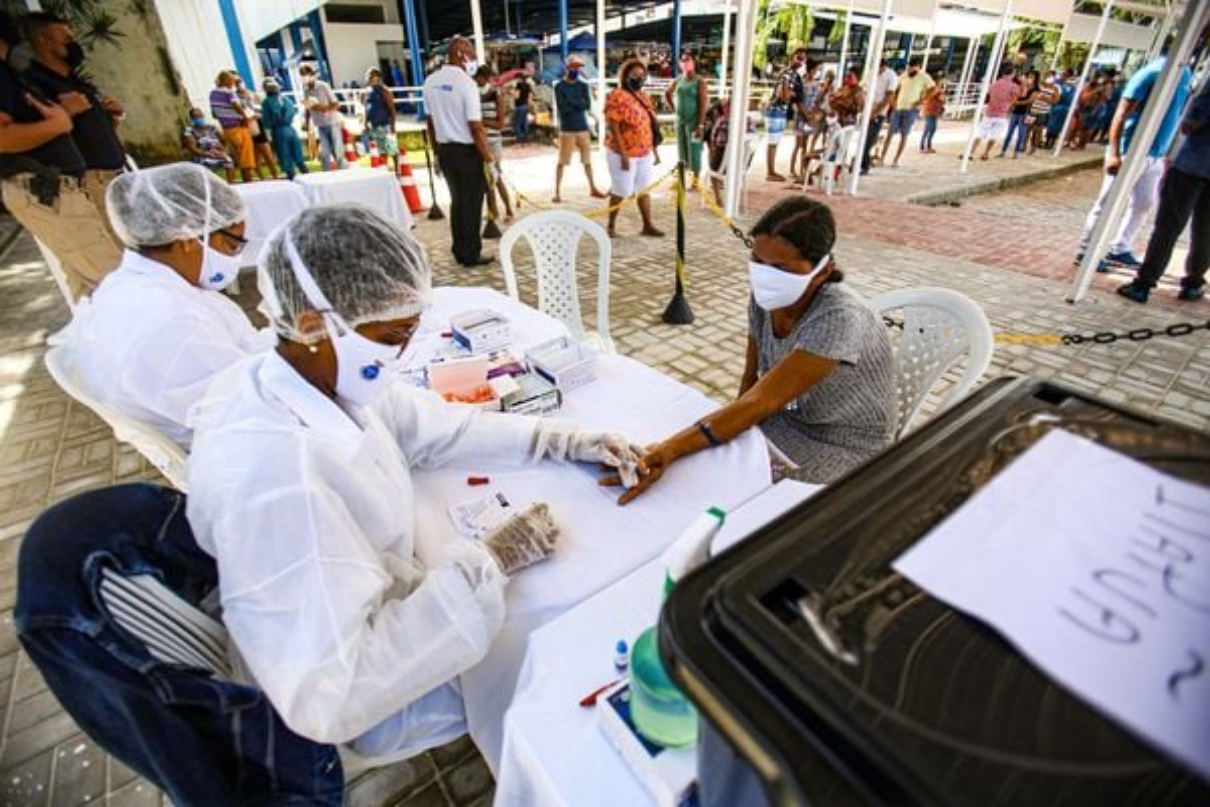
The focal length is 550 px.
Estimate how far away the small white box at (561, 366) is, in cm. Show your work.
Opposite edges: (528, 362), (596, 362)
True size ≈ 26.0 cm
Size in pixels = 596 - 528 = 68 px
Distance = focal length × true size / size in pixels = 550 × 26.0 / 68 = 210.3 cm
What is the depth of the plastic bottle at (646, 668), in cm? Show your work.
Opposite edges: (709, 507), (679, 749)
True size ≈ 35.7 cm
Size in pixels = √((709 - 679)² + (749 - 507)²) = 244 px
Distance = focal length × true size / size in pixels = 550 × 35.7 / 244 = 80.5 cm
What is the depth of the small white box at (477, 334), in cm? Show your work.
Opposite edges: (450, 331), (511, 331)
True size ≈ 25.8 cm
Size in pixels = 511 - 450 = 61 px
Distance = focal length × true size / size in pixels = 550 × 25.8 / 61 = 232.6 cm
